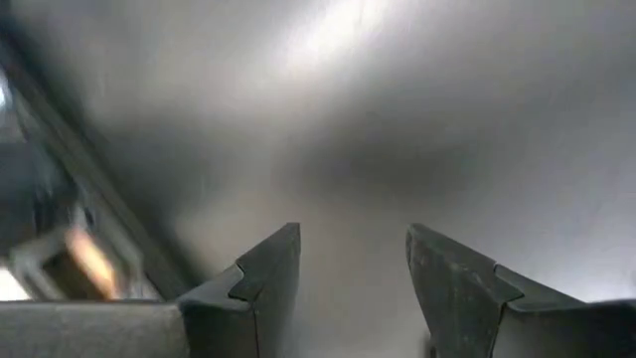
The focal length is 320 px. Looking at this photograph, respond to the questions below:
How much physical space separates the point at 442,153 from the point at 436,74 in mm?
38

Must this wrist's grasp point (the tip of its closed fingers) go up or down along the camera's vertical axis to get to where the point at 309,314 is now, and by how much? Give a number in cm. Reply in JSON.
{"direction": "down", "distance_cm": 5.8}

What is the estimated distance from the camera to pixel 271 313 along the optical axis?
7.0cm

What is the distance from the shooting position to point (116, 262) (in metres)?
0.190

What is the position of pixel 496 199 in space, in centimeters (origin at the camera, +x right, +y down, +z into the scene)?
(8.7, 0.8, 15.9)

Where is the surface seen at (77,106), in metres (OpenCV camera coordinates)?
(-0.136, -0.043, 0.178)

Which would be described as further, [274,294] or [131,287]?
[131,287]

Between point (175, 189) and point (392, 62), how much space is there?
0.443 ft

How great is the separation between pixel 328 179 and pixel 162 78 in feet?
0.334

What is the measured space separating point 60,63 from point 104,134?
0.142ft

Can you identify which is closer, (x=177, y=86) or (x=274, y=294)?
(x=274, y=294)

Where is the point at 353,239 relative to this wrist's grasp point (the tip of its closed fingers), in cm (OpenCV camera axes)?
(0.7, 1.1, 6.6)

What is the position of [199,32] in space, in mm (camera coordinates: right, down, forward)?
(-61, -75, 160)

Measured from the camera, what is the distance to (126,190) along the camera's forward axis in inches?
7.40

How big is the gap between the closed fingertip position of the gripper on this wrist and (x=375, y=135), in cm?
6.8

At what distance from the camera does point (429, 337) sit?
0.186 meters

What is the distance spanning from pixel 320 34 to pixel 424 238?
11.0 cm

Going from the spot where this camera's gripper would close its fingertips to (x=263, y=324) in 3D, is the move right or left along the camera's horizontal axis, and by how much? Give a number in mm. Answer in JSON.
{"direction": "left", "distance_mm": 22}

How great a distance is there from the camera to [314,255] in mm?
181

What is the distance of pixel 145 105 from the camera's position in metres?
0.173

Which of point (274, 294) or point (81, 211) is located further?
point (81, 211)

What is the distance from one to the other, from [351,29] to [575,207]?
13.8 cm

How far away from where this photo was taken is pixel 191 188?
182 millimetres

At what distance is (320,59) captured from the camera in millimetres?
155

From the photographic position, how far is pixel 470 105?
15.0 cm
